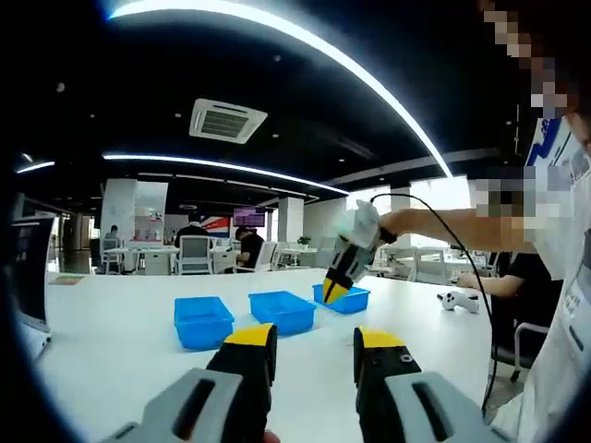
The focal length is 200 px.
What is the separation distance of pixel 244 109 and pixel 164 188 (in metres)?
2.498

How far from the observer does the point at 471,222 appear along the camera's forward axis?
0.956 feet

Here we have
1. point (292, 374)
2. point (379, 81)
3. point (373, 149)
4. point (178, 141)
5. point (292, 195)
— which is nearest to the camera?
point (292, 374)

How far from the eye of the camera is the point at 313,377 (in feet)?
0.807

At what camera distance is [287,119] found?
237.4cm

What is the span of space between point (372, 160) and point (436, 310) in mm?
3692

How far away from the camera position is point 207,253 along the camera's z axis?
2.400 metres

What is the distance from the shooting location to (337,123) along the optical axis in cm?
247.3

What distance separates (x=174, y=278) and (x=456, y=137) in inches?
158.72

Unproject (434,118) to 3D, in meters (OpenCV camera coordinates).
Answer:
(1.809, -1.709, 2.008)

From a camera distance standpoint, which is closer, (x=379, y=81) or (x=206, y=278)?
(x=206, y=278)

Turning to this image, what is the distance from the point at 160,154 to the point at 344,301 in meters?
3.939

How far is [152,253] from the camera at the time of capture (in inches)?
87.33

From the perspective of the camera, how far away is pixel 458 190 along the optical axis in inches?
128.52

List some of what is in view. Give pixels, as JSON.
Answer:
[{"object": "broad white table", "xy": [112, 332]}]

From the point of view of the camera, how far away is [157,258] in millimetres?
2269

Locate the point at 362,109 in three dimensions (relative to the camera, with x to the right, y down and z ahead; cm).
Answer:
(70.1, -168.7, 212.2)

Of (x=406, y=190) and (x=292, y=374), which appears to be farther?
(x=406, y=190)
